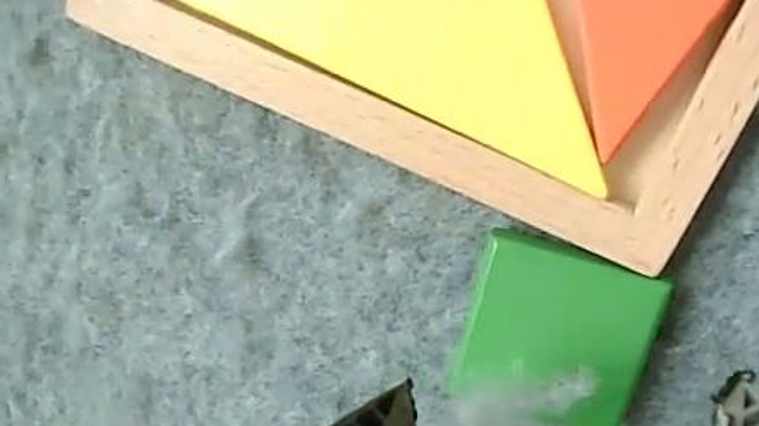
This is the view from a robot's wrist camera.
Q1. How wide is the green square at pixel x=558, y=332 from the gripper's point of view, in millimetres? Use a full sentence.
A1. From the image, the width of the green square at pixel x=558, y=332 is estimated at 35 millimetres.

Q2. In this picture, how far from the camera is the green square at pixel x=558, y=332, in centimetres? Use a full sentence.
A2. From where the picture was taken, the green square at pixel x=558, y=332 is about 14.6 centimetres away.

